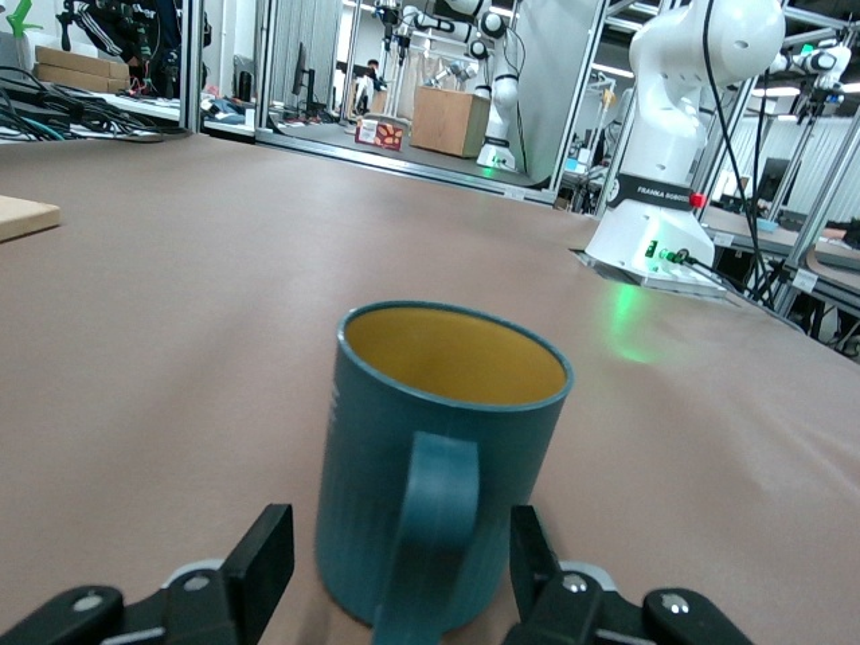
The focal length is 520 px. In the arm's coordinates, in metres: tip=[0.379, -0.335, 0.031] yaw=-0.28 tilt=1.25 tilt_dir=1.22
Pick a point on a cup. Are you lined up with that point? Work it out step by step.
Cup: at (363, 457)
Going straight down, the gripper lands at: (382, 619)
Gap right in the image ≈ -0.016 m
Gap up in the image ≈ 0.000 m
Image right, in the arm's axes = (cos(yaw), sin(yaw)) = (cos(-0.28), sin(-0.28)) = (0.961, -0.276)
Image up, in the arm's axes = (-sin(yaw), cos(yaw)) = (0.276, 0.961)
Move = gap right × image right + gap up × image up = -0.016 × (0.961, -0.276) + 0.000 × (0.276, 0.961) = (-0.015, 0.004) m
Target = tip + move = (0.379, -0.335) + (-0.015, 0.004) = (0.364, -0.331) m
Distance to move = √((-0.015)² + 0.004²) = 0.016 m
Lined up (within 0.02 m)? 0.016 < 0.02, so yes
